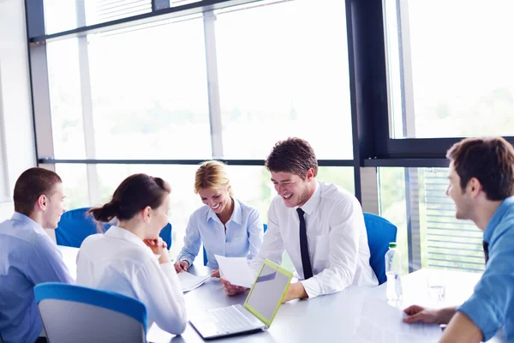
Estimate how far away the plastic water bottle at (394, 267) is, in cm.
243.6
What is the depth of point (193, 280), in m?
2.82
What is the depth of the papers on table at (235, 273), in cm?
253.5
